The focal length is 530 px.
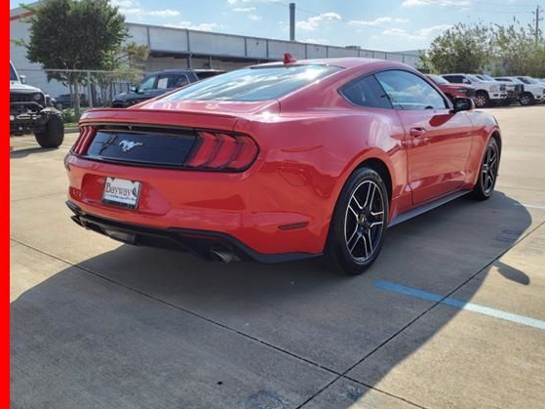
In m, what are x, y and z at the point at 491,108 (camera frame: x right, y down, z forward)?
(11.55, -5.03, 27.78)

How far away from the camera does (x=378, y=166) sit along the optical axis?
385 centimetres

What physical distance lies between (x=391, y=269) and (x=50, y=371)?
92.4 inches

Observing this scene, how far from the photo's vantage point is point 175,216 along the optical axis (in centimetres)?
309

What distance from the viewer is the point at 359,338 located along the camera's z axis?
287cm

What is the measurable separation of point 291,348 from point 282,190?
0.89 metres

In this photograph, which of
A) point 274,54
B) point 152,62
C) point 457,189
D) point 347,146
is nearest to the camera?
point 347,146

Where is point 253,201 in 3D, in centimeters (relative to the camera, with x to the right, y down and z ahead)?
(-10, -2, 300)

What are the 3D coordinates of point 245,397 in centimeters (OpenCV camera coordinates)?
(-12, 85, 236)

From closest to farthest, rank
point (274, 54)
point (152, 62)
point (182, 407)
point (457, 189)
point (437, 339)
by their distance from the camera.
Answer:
point (182, 407) → point (437, 339) → point (457, 189) → point (152, 62) → point (274, 54)

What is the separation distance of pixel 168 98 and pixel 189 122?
43.8 inches

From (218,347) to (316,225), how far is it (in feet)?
3.14

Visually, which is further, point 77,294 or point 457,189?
point 457,189

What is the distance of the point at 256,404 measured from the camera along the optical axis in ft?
7.60

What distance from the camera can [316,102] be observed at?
352 cm

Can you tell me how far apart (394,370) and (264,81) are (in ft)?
7.69

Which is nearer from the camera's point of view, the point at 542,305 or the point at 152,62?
the point at 542,305

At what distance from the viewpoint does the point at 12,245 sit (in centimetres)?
452

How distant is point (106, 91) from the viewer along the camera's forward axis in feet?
69.7

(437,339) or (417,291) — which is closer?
(437,339)

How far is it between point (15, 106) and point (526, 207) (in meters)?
9.40

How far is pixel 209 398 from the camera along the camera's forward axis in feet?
7.73

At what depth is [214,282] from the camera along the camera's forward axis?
3677mm
